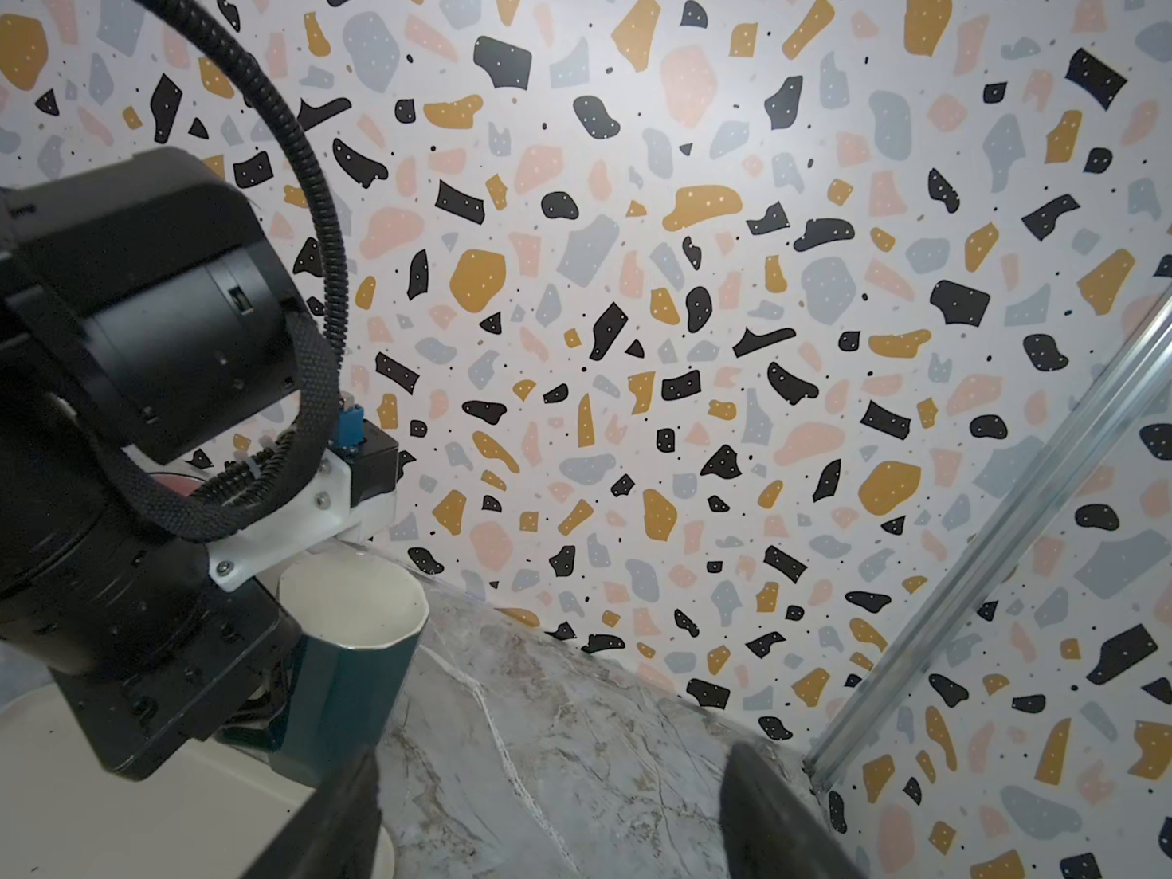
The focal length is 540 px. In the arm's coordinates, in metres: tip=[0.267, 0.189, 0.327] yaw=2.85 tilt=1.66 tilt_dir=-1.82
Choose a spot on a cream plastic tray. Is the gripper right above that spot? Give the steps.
Cream plastic tray: pixel (13, 847)
Spot straight below the gripper: below the picture
Offset right in the picture ≈ -0.196 m
Offset up in the picture ≈ 0.139 m
Picture right, in the arm's axes = (cos(yaw), sin(yaw)) = (cos(2.85), sin(2.85)) = (-0.958, 0.287)
Picture up, in the arm's axes = (-sin(yaw), cos(yaw)) = (-0.287, -0.958)
Move = offset right × picture right + offset up × picture up = -0.196 × (-0.958, 0.287) + 0.139 × (-0.287, -0.958) = (0.148, -0.189) m
Goal = tip + move = (0.267, 0.189) + (0.148, -0.189) = (0.415, 0.000) m
Distance to move = √(0.148² + (-0.189)²) = 0.240 m
Lined up (within 0.02 m)? 0.240 ≥ 0.02, so no
